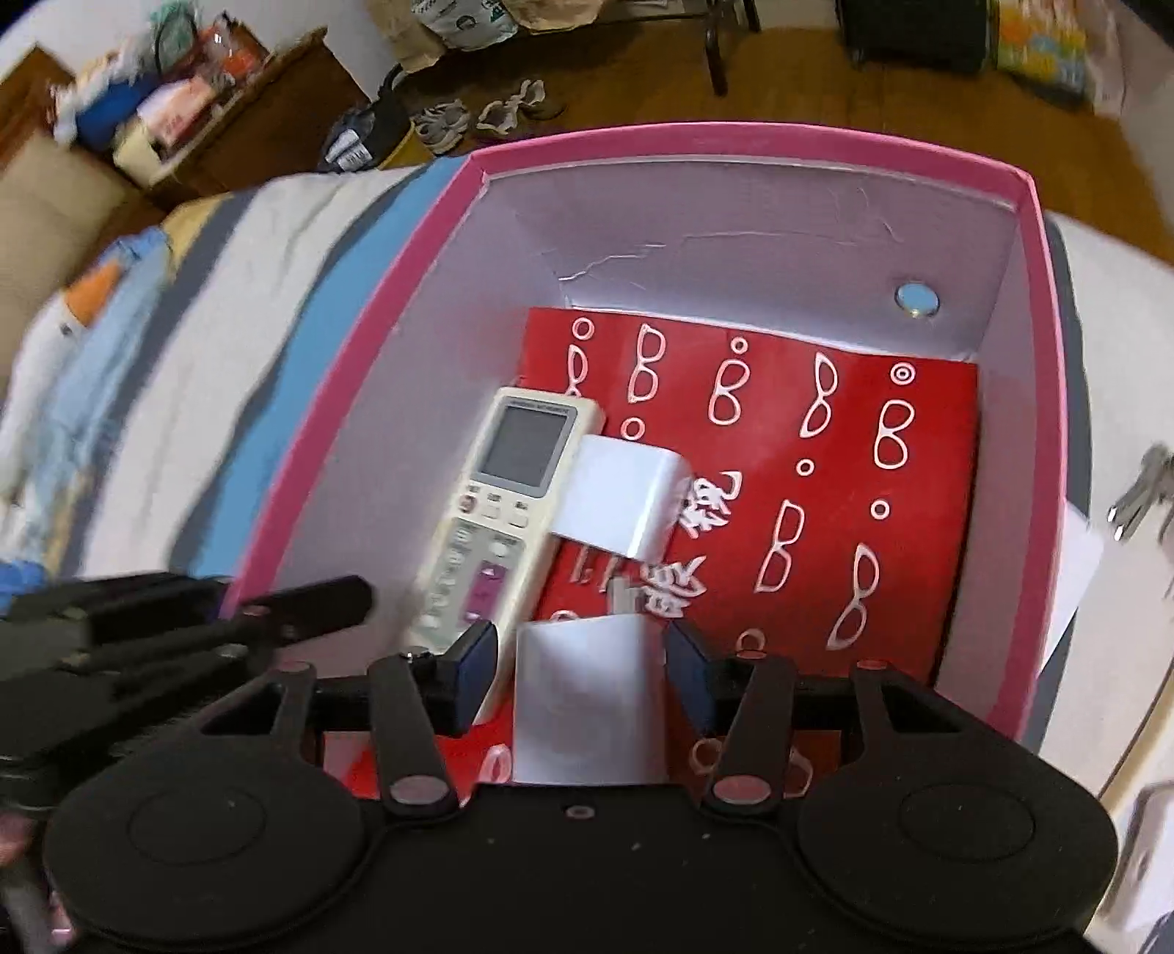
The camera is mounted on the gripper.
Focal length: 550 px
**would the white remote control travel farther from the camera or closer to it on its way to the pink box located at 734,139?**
Closer

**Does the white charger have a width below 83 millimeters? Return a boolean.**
True

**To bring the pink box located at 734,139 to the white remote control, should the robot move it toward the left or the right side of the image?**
Left

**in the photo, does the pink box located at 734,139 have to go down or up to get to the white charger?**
Down

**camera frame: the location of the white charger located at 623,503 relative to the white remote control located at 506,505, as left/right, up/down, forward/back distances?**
44 millimeters to the right, 1 millimeter up, 22 millimeters back

